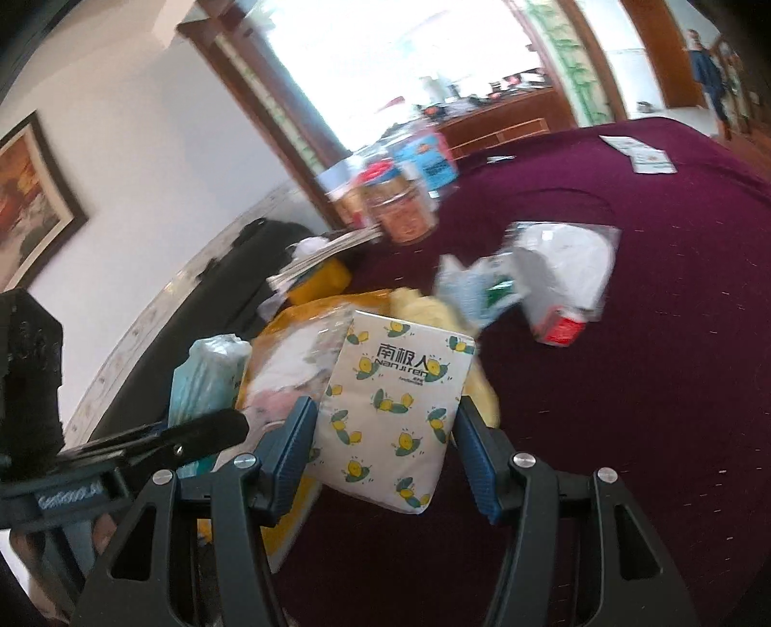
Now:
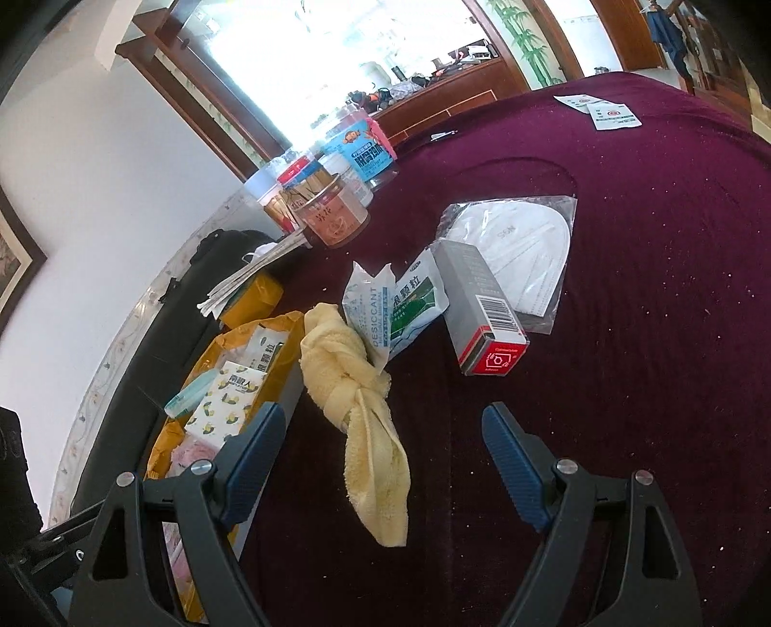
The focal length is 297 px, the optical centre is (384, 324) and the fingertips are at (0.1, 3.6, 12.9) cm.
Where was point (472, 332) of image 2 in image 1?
[546, 311]
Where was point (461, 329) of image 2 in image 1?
[537, 309]
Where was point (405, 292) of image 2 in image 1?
[489, 282]
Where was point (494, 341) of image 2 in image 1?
[563, 317]
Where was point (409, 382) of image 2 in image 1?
[490, 349]
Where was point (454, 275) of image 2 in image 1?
[530, 273]
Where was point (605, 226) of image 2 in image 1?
[639, 253]
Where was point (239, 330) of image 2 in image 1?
[314, 304]
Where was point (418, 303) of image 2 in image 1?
[501, 291]
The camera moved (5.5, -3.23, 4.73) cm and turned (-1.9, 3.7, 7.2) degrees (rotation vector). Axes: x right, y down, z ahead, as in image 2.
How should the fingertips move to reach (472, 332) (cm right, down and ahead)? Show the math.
In image 1: (546, 311)
Lens distortion: too large to triangulate
Depth ≈ 13.9 cm
Right of the camera = (x − centre x) × depth / focal length = (472 − 384) × 13.9 / 297 = 4.1 cm
Down from the camera = (y − centre y) × depth / focal length = (332 − 324) × 13.9 / 297 = 0.4 cm
From the fingertips = (right, down, depth) − fingertips = (4.1, 0.4, 13.9) − (0.1, 3.6, 12.9) = (4.0, -3.2, 1.0) cm
If I closed now, would that point be between the fingertips? no
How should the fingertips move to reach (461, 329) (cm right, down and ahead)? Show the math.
In image 1: (537, 309)
Lens distortion: too large to triangulate
Depth ≈ 14.9 cm
Right of the camera = (x − centre x) × depth / focal length = (461 − 384) × 14.9 / 297 = 3.9 cm
Down from the camera = (y − centre y) × depth / focal length = (329 − 324) × 14.9 / 297 = 0.3 cm
From the fingertips = (right, down, depth) − fingertips = (3.9, 0.3, 14.9) − (0.1, 3.6, 12.9) = (3.8, -3.3, 2.0) cm
If I closed now, would that point be between the fingertips? no
